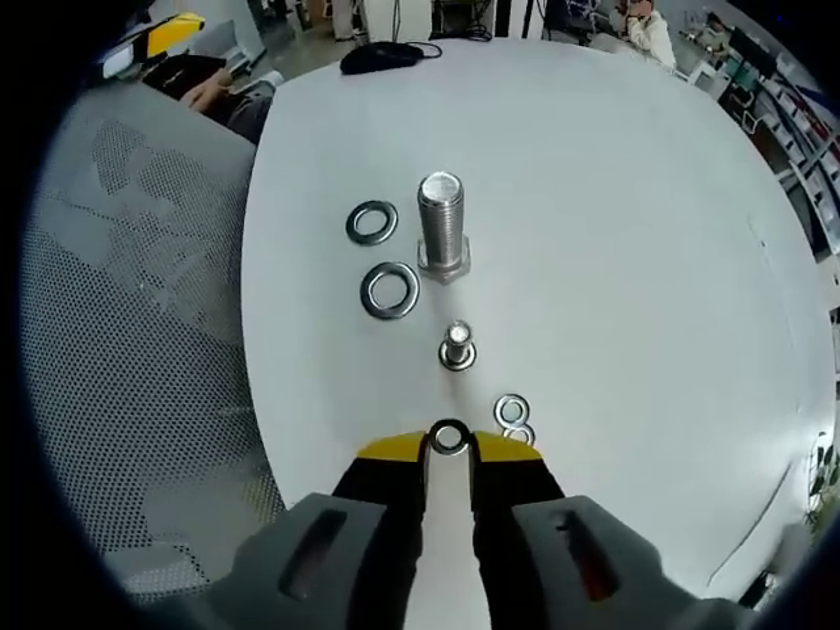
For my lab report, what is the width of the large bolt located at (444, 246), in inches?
0.7 inches.

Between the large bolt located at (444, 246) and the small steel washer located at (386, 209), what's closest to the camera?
The large bolt.

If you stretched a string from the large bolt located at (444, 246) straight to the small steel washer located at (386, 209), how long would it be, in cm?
7.4 centimeters.

